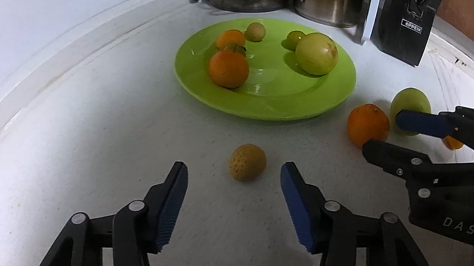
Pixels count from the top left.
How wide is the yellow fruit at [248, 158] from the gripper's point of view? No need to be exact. Roughly 3 cm.
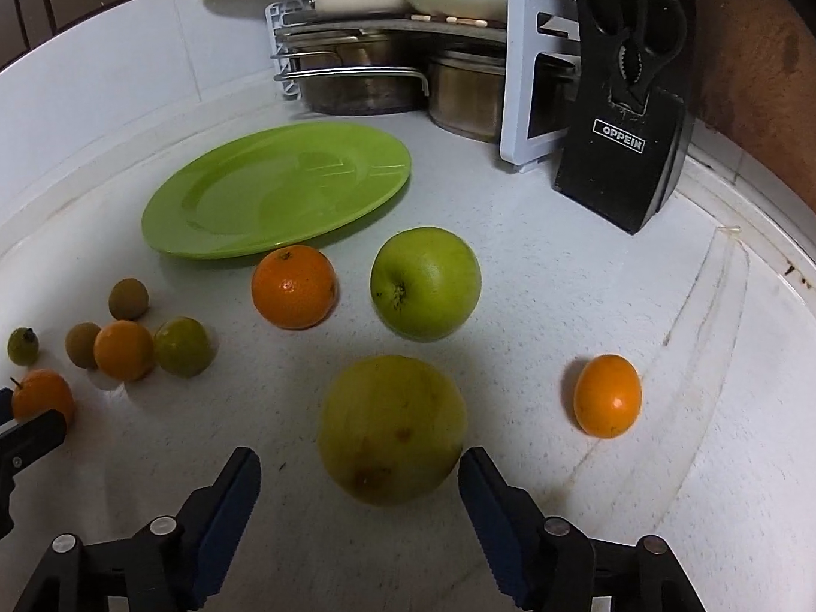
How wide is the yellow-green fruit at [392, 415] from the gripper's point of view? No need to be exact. Roughly 4 cm.
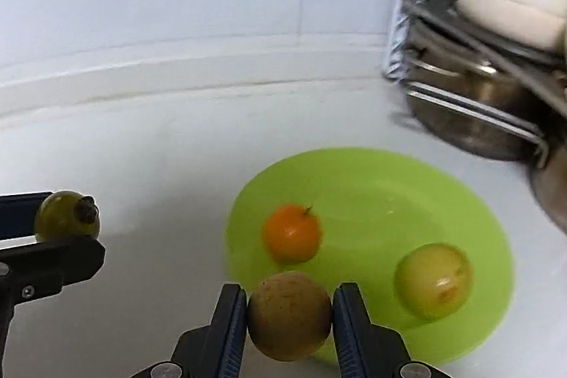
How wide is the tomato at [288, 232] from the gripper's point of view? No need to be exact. Roughly 4 cm.
